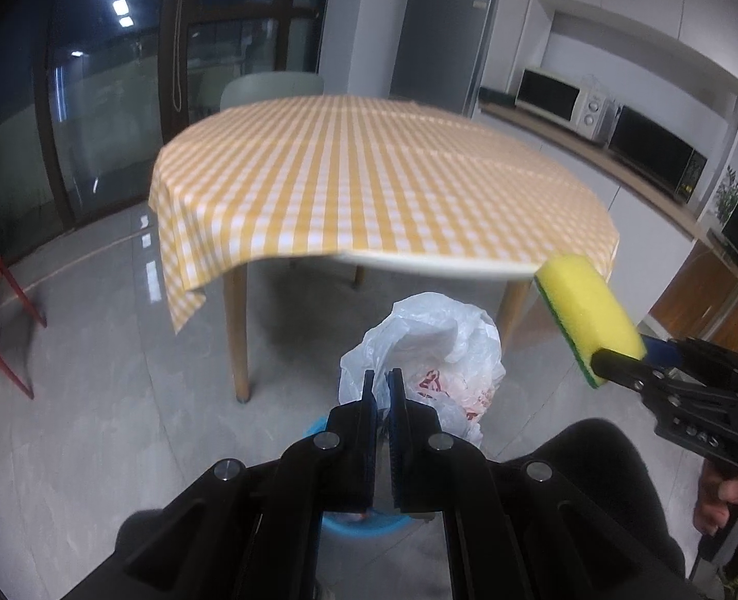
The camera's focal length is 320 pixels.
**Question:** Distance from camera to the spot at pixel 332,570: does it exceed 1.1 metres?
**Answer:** No.

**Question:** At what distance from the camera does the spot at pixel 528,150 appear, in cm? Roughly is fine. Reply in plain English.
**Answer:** Measured from the camera, the spot at pixel 528,150 is 58 centimetres away.

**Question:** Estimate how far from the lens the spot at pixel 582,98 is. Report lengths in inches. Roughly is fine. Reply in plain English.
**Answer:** In this image, the depth of the spot at pixel 582,98 is roughly 37 inches.

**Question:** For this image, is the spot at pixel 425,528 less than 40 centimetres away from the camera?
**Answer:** No.

